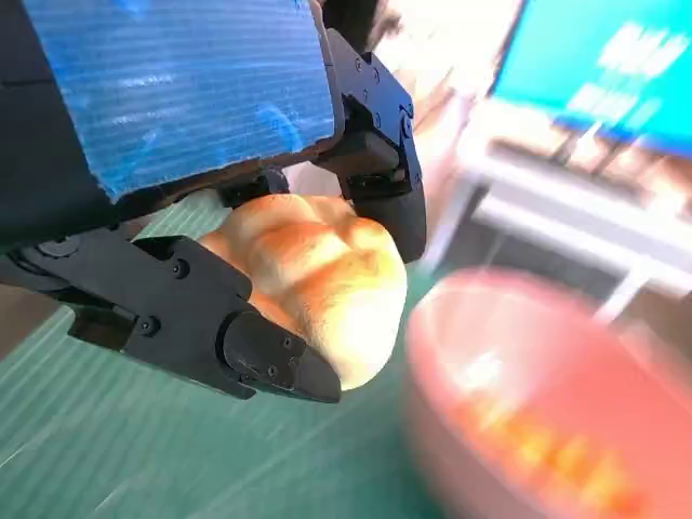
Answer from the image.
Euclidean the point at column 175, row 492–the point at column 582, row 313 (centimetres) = 29
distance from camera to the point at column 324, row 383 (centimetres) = 12
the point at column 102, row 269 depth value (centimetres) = 7
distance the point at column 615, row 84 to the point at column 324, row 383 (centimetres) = 114
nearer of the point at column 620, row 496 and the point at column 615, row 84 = point at column 620, row 496
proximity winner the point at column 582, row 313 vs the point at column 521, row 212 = point at column 582, row 313
